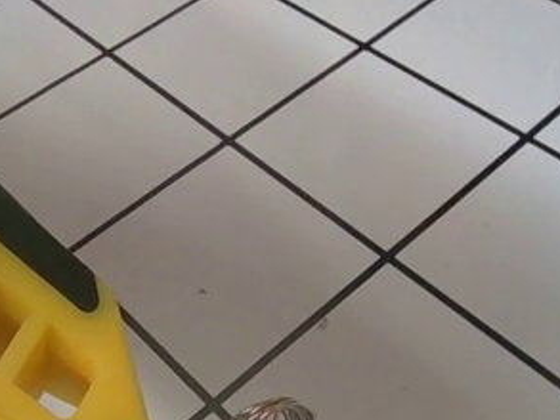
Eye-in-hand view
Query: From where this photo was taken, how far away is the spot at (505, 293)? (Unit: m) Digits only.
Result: 0.320
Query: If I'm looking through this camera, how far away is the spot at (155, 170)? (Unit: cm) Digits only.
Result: 36.2
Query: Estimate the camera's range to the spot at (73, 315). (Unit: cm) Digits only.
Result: 10.9
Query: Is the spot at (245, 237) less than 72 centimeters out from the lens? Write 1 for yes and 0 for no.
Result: 1
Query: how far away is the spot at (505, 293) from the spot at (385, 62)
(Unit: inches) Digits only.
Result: 5.9
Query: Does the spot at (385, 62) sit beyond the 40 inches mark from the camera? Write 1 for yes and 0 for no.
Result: 0
